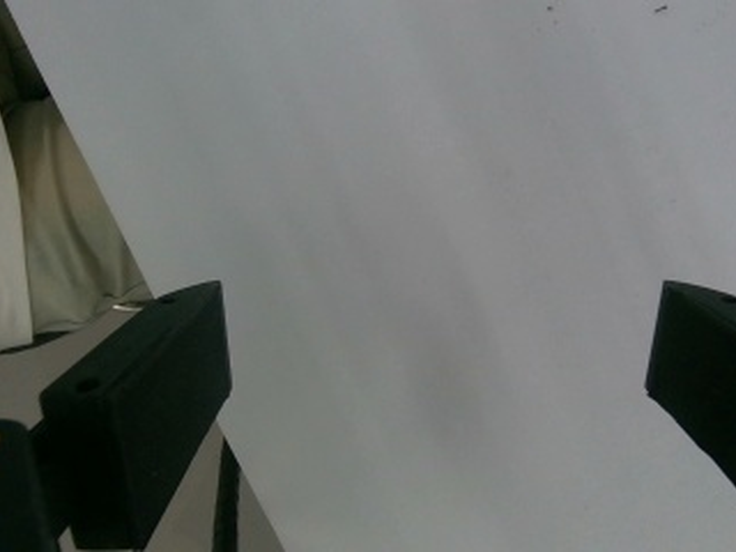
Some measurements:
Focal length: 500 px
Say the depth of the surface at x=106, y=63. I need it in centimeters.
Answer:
20.5
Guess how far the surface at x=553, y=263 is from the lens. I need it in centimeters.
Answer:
20.0
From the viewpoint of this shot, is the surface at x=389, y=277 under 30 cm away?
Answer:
yep
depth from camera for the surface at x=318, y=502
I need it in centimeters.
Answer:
21.2
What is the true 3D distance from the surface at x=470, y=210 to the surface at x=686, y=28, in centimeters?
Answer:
11.2
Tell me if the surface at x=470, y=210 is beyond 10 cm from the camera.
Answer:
yep
